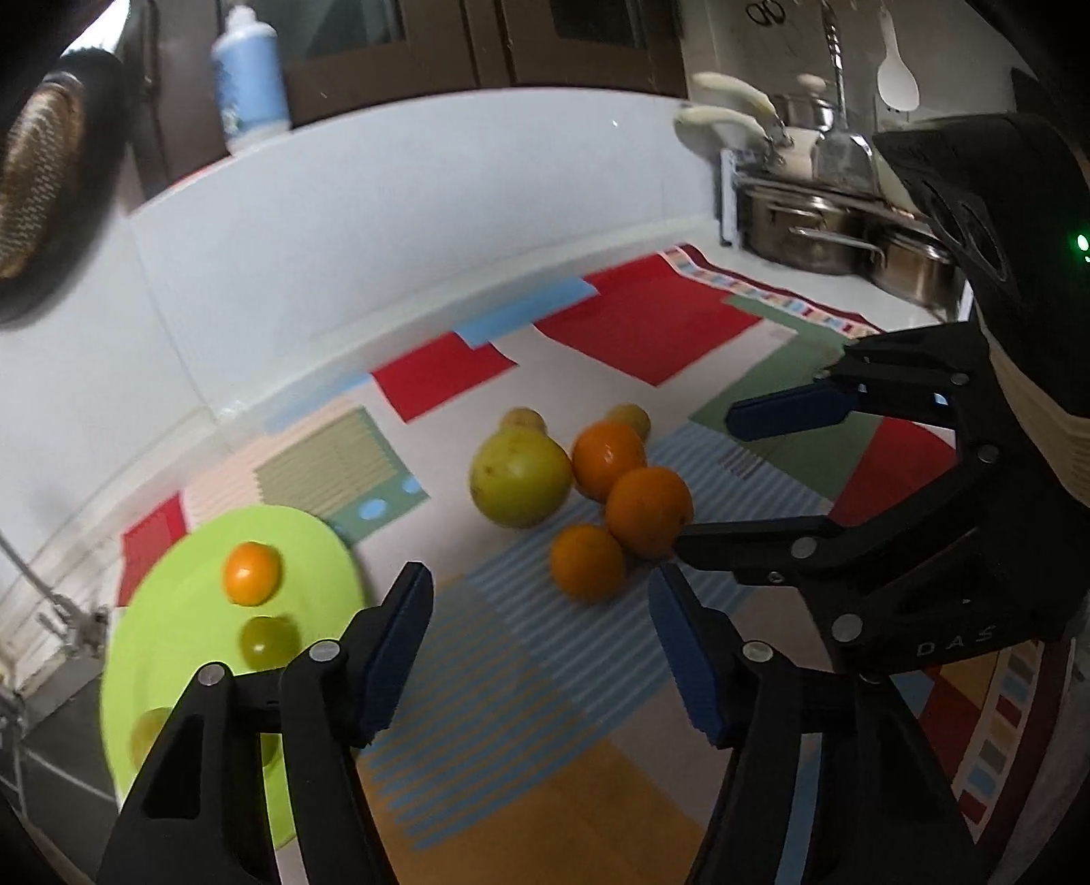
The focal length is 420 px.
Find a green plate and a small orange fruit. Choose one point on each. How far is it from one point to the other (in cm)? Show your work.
Green plate: pixel (319, 594), depth: about 18.0 cm
Small orange fruit: pixel (584, 557), depth: about 16.6 cm
Gap across the image: about 13.0 cm
Depth gap = 18.0 - 16.6 = 1.4 cm
Total distance = sqrt(gap across the image^2 + depth gap^2) = sqrt(13.0^2 + 1.4^2) = 13.1 cm
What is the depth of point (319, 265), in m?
0.29
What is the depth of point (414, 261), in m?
0.34
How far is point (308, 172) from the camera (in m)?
0.24
